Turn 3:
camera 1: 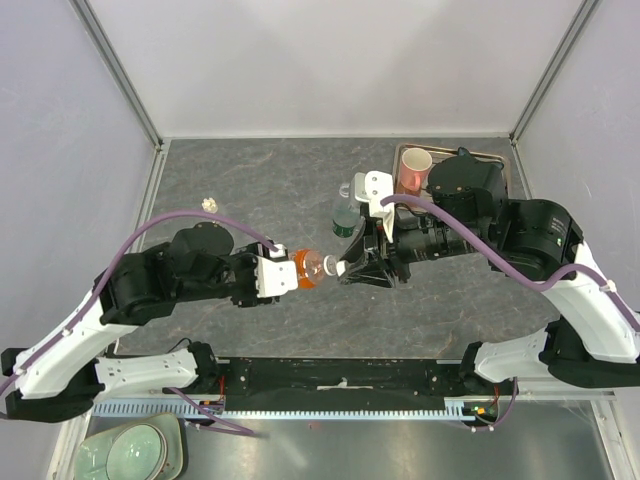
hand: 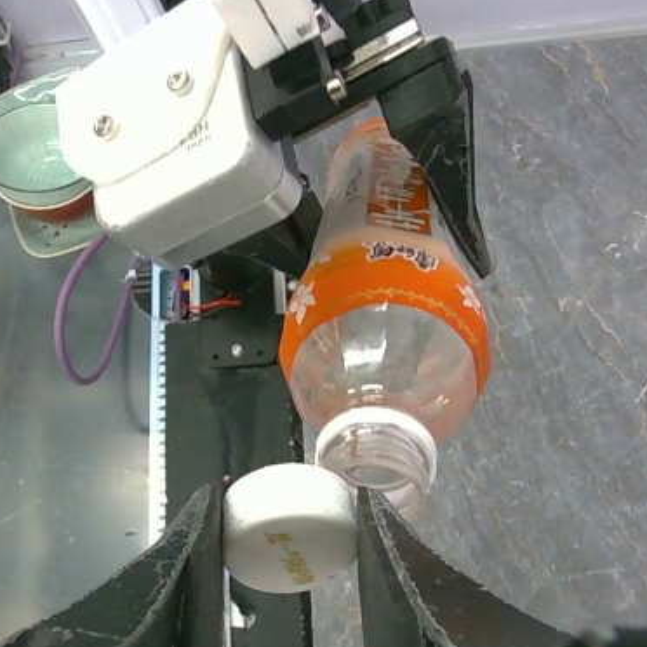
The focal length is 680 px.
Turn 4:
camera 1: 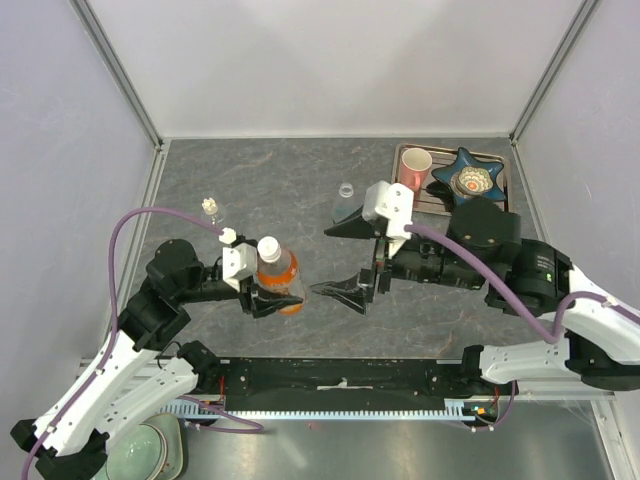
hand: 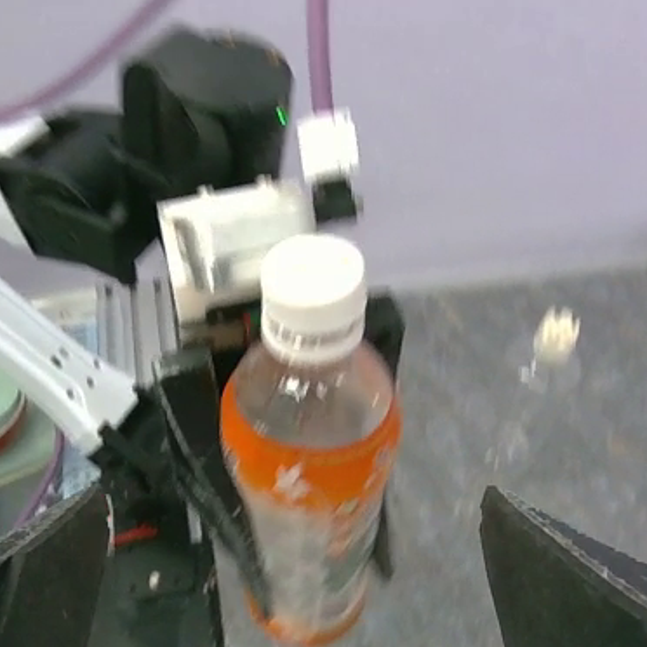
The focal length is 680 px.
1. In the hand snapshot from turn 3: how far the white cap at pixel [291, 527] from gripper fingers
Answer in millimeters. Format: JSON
{"result_mm": 17}
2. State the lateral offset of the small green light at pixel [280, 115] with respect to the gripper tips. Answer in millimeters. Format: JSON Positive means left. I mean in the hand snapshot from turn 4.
{"left_mm": 6}
